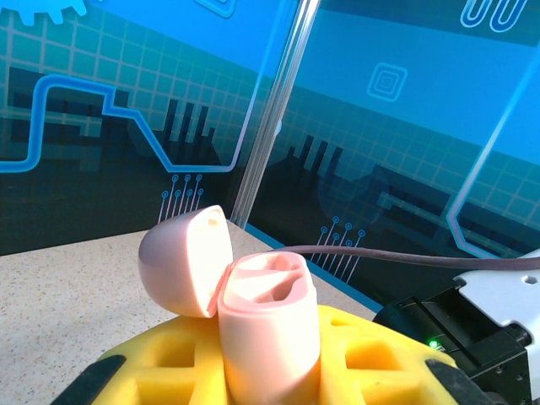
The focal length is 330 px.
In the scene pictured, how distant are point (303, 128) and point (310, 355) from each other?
0.837 meters

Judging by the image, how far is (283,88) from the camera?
2.828 ft

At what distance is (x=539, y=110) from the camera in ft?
1.946

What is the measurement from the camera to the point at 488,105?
0.635 meters

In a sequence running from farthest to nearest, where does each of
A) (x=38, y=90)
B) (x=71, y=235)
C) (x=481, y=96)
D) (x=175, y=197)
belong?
(x=175, y=197) → (x=481, y=96) → (x=71, y=235) → (x=38, y=90)

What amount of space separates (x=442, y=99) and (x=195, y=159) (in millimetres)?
554

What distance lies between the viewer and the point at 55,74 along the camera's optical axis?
0.476 meters

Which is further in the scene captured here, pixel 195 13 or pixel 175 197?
pixel 175 197

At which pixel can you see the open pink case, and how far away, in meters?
(268,308), 0.057 meters

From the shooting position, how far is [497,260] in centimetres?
21.4

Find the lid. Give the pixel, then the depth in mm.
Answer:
(181,261), 65 mm

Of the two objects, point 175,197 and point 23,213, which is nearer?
point 23,213

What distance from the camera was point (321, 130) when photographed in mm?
837

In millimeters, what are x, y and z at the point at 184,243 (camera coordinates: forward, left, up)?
(66, 17, -8)

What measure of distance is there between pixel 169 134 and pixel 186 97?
0.085 metres

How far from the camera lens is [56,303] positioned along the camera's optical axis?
0.465 m

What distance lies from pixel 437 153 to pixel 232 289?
0.734 metres

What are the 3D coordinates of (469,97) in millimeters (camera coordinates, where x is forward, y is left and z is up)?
(650, -399, 209)

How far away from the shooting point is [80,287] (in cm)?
51.0
